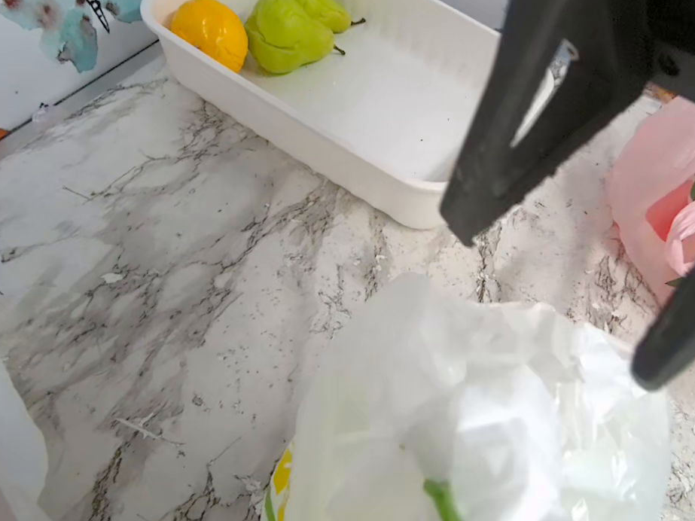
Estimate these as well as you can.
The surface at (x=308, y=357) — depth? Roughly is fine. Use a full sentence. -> The estimated depth of the surface at (x=308, y=357) from the camera is 388mm.
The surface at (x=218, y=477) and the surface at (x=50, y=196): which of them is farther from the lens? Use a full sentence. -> Seen from the camera, of the surface at (x=218, y=477) and the surface at (x=50, y=196) the further one is the surface at (x=50, y=196).
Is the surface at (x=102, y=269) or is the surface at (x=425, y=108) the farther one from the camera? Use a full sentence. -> Of the two, the surface at (x=102, y=269) and the surface at (x=425, y=108), the farther is the surface at (x=425, y=108).
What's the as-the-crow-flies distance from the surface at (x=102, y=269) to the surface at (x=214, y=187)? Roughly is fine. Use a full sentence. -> Measured in 3D, the distance from the surface at (x=102, y=269) to the surface at (x=214, y=187) is 103mm.
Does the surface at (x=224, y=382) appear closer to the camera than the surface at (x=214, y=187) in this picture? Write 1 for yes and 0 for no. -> 1
